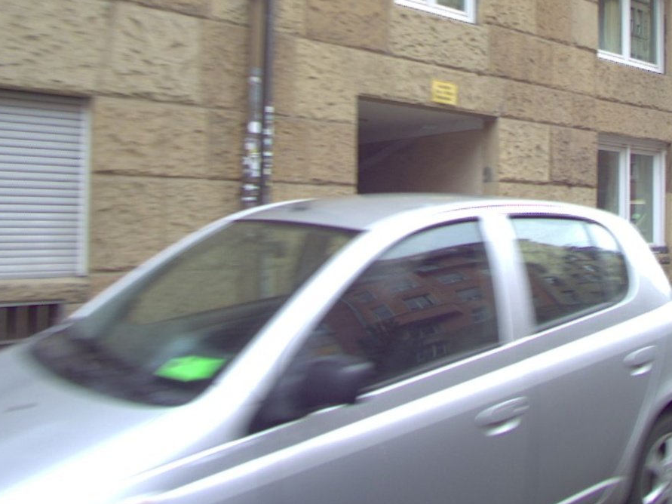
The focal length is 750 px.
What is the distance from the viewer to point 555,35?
9.51 meters

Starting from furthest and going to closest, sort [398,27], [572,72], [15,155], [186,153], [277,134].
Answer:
[572,72] → [398,27] → [277,134] → [186,153] → [15,155]

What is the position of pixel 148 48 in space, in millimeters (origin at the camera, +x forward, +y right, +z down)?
(6369, -1570, -1655)

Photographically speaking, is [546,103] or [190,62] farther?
[546,103]

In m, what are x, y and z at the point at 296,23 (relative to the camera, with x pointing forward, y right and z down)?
(7.21, -0.38, -2.15)

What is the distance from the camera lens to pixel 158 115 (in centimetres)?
644

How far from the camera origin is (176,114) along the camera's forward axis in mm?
6547

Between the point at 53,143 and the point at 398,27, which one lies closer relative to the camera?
the point at 53,143

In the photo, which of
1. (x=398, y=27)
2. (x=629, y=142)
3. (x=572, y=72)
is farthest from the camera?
(x=629, y=142)

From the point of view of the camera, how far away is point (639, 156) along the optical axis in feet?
39.1

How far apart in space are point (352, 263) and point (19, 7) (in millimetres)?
3753

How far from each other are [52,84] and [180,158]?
45.8 inches

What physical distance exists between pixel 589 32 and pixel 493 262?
707cm

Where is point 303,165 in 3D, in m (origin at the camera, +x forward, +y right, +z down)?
(7.29, -0.30, -0.81)

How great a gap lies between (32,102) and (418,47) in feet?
13.2

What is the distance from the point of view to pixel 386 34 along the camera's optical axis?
785 centimetres

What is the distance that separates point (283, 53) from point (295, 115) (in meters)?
0.57

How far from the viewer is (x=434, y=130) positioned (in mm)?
10019

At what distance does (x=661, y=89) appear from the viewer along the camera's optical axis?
11.1 meters

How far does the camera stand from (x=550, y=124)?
9.54 metres

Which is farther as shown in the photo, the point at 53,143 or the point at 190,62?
the point at 190,62

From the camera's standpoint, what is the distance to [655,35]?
460 inches

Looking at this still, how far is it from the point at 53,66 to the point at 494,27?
5175 millimetres
